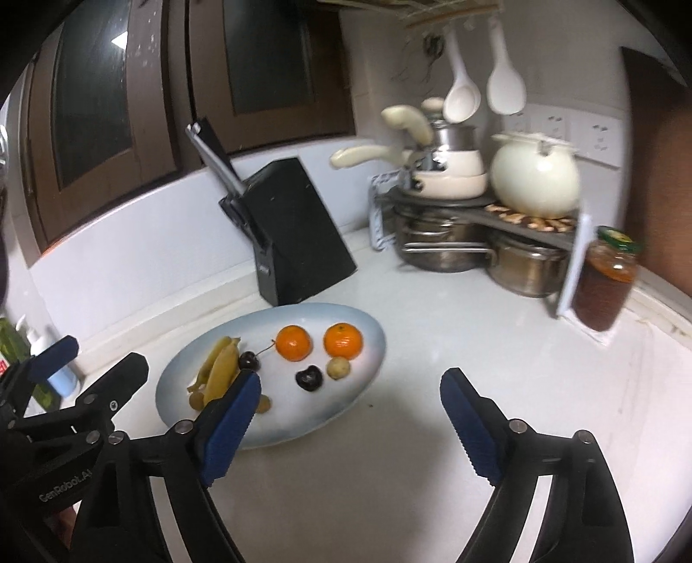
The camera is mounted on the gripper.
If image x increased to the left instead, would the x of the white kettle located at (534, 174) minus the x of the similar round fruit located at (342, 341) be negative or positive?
Negative.
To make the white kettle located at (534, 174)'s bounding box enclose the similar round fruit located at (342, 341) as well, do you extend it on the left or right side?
Left.
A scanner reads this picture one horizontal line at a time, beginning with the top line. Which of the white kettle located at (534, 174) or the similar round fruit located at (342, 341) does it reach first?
The white kettle.
